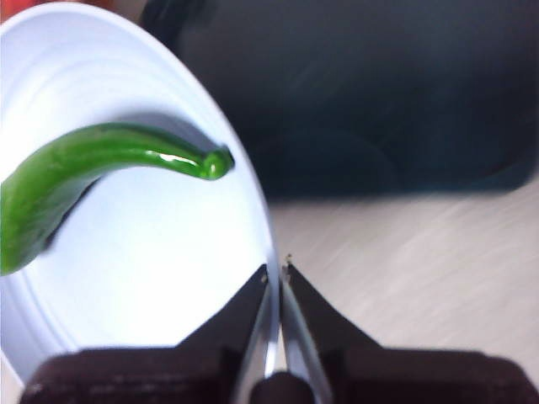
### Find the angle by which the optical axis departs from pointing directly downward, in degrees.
28

